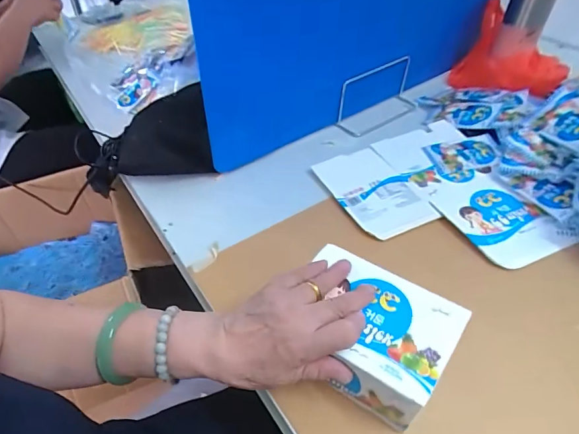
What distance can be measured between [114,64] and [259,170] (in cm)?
52.8

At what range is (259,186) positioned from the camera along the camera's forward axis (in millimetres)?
616

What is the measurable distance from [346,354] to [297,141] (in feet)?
1.357

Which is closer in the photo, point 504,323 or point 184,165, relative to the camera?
point 504,323

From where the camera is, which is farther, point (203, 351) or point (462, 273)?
point (462, 273)

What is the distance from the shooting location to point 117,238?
848 mm

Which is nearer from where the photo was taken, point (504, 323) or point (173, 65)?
point (504, 323)

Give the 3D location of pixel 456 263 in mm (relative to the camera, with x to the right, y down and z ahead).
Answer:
(197, 57, 487)

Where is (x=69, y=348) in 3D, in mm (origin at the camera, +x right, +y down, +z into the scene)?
(-198, 118, 325)

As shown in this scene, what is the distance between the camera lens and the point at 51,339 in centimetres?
31.9

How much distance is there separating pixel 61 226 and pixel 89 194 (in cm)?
10.7

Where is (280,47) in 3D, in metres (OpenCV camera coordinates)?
(-0.010, -0.147, 0.358)

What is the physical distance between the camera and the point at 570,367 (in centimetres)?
41.5

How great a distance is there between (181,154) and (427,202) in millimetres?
354

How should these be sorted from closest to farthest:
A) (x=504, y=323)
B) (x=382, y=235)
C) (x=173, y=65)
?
(x=504, y=323) < (x=382, y=235) < (x=173, y=65)

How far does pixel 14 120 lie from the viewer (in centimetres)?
102.6

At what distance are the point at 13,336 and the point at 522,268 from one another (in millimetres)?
533

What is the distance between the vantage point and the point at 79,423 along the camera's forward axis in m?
0.240

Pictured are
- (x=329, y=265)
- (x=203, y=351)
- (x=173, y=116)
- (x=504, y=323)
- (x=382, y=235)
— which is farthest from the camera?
(x=173, y=116)

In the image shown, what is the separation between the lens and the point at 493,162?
0.595 m

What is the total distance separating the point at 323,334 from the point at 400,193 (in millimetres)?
303

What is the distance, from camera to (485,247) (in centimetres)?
49.4

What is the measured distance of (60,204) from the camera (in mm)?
784
